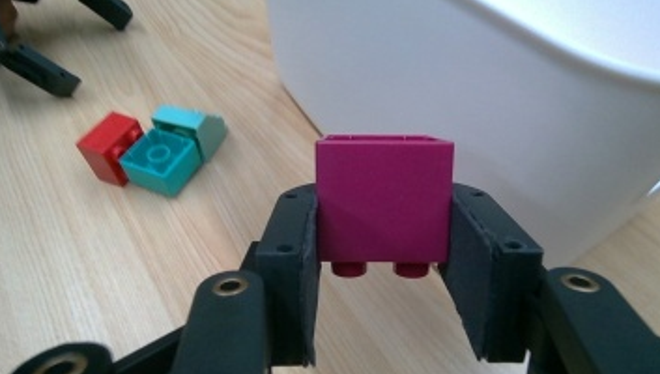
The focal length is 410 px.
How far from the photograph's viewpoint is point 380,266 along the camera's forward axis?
22.6 centimetres

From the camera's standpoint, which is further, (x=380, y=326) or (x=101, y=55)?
(x=101, y=55)

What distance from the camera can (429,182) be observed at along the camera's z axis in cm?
9.3

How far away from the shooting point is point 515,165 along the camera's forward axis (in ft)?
0.44

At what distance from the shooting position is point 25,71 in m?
0.28

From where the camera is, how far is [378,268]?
22.5 cm

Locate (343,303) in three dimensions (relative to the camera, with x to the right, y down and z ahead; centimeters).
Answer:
(0.7, 6.1, 21.1)

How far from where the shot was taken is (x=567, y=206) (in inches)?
5.16

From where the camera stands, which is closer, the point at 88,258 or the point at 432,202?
the point at 432,202

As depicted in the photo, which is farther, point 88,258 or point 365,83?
point 88,258

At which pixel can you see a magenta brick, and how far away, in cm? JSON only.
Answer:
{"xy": [384, 202], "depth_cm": 9.4}

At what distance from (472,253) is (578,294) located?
2.1 cm

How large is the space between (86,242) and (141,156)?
0.06 metres

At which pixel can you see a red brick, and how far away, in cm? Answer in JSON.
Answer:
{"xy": [109, 146], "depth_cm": 23.7}

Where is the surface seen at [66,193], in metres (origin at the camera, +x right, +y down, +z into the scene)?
(-0.160, 0.004, 0.253)

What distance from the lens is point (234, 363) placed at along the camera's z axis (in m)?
0.05

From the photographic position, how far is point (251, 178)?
0.26 metres

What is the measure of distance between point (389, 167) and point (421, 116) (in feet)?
0.26

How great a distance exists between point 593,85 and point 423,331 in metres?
0.14
